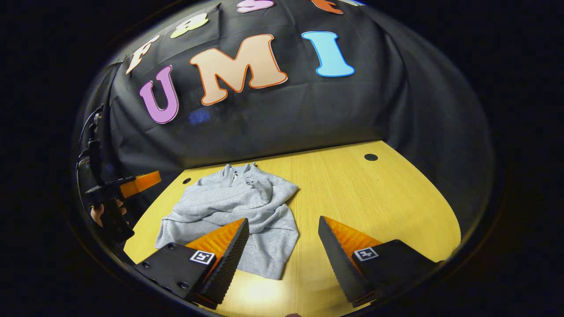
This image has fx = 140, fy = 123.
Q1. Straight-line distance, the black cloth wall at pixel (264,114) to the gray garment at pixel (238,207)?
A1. 41.2 cm

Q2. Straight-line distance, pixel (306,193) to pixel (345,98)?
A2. 44.7 cm

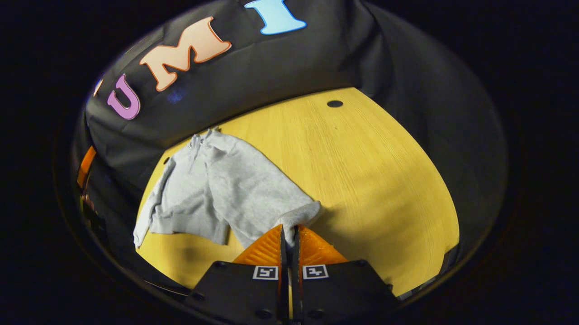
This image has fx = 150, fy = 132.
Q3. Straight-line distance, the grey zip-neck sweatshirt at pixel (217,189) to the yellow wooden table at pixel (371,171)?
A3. 32.5 cm

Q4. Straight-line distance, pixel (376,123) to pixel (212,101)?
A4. 61.3 cm

